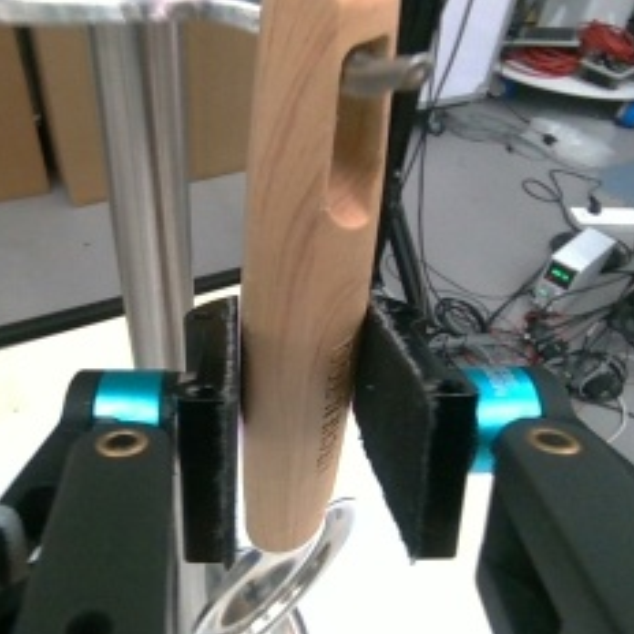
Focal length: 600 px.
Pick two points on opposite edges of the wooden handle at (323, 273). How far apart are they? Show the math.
Actual size: about 2.0 cm
Opposite edges: (244, 266), (369, 277)
Size in pixels = sqrt((369 - 244)^2 + (277 - 266)^2) = 125 px
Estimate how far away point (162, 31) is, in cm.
10.6
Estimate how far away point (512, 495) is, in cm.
6.6
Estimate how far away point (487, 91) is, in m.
2.37
